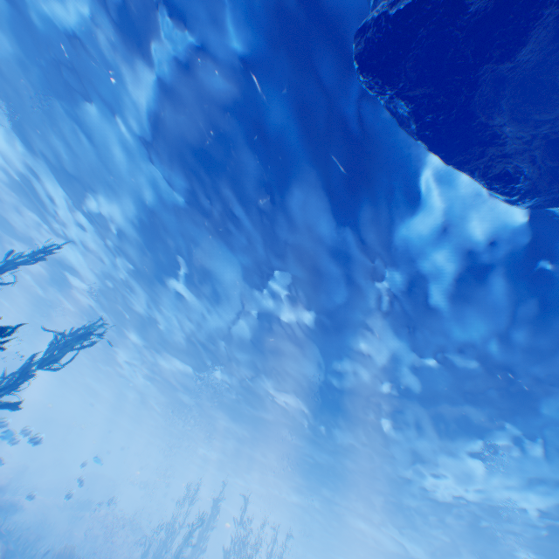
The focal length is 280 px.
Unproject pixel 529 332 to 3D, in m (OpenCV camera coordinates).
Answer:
(7.98, 1.69, 8.91)

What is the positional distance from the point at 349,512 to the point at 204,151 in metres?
33.6

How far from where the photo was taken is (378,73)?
537 cm

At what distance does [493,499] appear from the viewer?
50.8 ft

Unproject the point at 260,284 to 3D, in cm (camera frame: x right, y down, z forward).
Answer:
(-86, 22, 1279)

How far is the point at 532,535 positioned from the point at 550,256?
19143mm

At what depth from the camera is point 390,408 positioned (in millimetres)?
14375

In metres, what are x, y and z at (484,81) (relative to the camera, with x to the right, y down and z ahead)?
(3.80, -3.67, 5.19)

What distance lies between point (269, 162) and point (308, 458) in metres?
23.5

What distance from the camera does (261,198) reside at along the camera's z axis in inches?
395

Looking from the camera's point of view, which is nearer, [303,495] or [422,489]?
[422,489]

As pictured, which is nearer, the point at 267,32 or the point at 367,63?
the point at 367,63

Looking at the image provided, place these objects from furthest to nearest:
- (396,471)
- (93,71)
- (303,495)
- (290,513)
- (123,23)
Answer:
(290,513)
(303,495)
(396,471)
(93,71)
(123,23)

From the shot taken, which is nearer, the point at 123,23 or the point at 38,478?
the point at 123,23

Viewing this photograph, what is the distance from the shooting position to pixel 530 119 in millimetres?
5609

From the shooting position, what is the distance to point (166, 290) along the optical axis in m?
16.5

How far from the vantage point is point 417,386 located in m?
12.6

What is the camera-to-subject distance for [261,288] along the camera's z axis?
42.5 feet

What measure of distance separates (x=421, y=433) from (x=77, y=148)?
70.8ft

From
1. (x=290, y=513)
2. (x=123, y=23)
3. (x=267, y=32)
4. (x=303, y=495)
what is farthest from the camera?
(x=290, y=513)

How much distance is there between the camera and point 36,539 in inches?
664

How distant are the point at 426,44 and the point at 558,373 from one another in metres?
10.8

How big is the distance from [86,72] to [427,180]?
39.4ft
